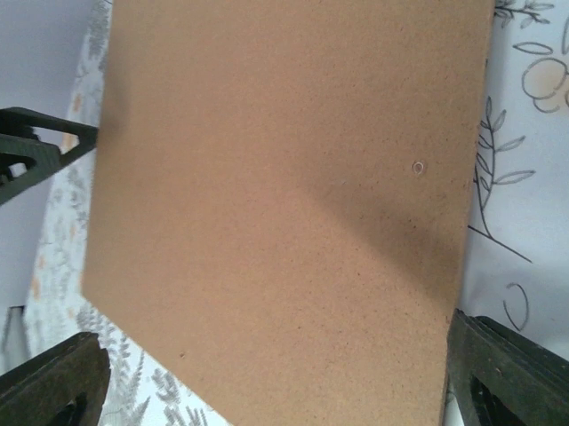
- depth from camera for point x=392, y=325
- 111 mm
- Work out how far point x=123, y=284 is from the camera's viewpoint.
- 259 mm
- Can you tell me which is farther away, point x=483, y=208 or point x=113, y=73?
- point x=113, y=73
- What's the range from the camera to point x=207, y=153?
- 190 mm
- What depth would a depth sensor at the camera report for point x=303, y=325?
- 136 mm
- Using depth, how far is point x=303, y=325 from point x=113, y=73?
- 272 mm
